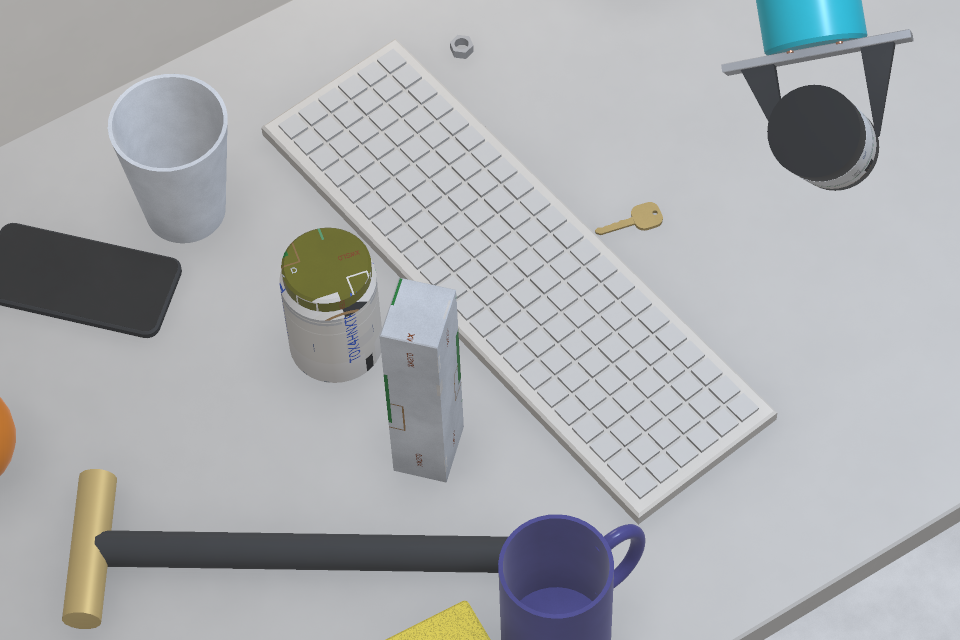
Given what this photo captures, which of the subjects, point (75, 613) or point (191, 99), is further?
point (191, 99)

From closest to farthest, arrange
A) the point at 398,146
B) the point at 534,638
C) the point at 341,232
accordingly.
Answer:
the point at 534,638
the point at 341,232
the point at 398,146

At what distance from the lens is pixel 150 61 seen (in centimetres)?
268.9

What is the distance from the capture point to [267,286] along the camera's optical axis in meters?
2.013

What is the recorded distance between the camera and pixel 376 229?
6.629 feet

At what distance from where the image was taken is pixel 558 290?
6.515 feet

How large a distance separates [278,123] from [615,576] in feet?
1.514

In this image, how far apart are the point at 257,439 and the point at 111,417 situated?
4.22 inches

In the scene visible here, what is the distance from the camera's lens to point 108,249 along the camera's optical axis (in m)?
2.024

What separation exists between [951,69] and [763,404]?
343mm

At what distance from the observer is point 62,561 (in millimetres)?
1899

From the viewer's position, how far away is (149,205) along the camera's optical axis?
6.531 ft

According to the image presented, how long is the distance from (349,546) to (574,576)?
6.11 inches

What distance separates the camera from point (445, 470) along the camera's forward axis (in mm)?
1908

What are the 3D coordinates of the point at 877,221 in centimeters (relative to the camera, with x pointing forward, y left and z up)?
(203.1, -29.5, 7.3)

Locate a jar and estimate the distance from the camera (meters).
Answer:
(331,305), 1.878 meters

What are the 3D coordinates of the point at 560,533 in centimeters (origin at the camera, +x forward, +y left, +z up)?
(180.7, -5.3, -14.1)

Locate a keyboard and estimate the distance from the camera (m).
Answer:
(522,280), 1.993 m

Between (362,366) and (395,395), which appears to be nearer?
(395,395)
